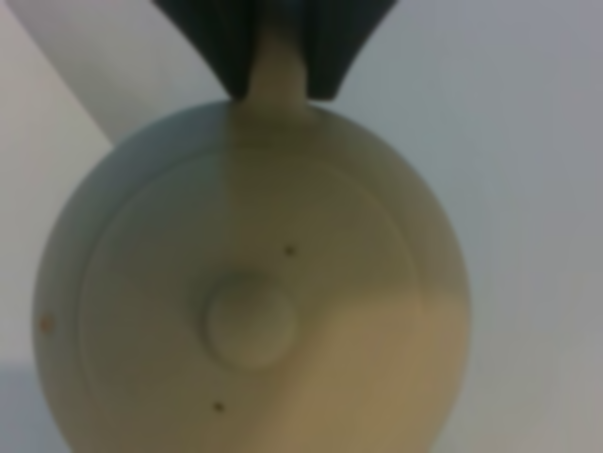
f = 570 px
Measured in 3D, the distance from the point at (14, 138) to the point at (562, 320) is 29.7 cm.
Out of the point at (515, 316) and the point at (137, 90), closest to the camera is the point at (515, 316).
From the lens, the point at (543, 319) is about 28.5 cm away.
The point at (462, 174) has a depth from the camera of 31.0 cm.
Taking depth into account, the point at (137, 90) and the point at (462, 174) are 21.2 cm apart.
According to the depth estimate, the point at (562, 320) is 28.3 cm from the camera.
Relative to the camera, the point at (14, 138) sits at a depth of 31.0 cm.
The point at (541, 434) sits 28.0 cm from the camera.
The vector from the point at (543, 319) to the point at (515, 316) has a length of 1.3 cm.
